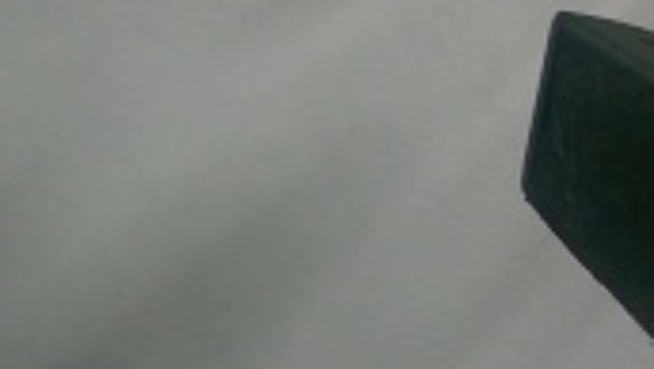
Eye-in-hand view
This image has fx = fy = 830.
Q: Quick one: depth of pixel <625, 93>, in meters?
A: approximately 0.092 meters
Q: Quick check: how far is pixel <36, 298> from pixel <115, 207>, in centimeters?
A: approximately 1.8 centimeters
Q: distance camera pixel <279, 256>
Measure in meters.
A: approximately 0.133 meters
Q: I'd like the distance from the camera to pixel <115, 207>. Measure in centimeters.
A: approximately 12.5 centimeters
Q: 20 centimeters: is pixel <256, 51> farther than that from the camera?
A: no
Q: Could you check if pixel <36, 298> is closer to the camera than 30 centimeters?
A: yes
